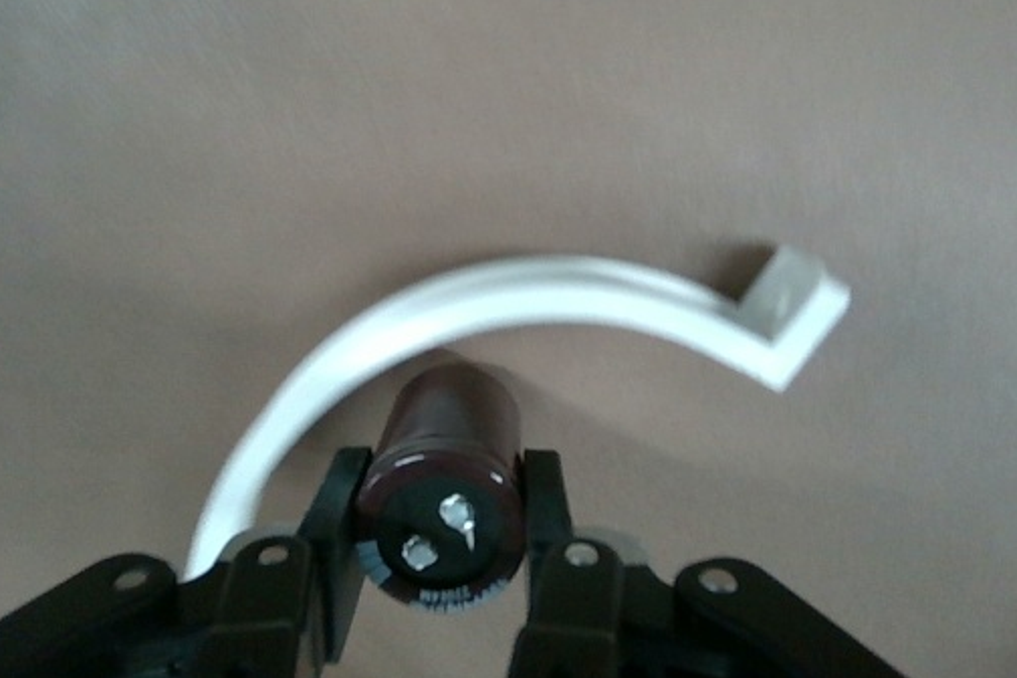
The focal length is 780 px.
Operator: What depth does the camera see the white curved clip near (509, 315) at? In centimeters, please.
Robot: It's about 16.4 cm away.
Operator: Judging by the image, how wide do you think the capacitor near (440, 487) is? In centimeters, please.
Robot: I'd estimate 2.8 cm.
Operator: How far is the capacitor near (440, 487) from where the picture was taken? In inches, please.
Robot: The camera is 5.2 in from the capacitor near (440, 487).
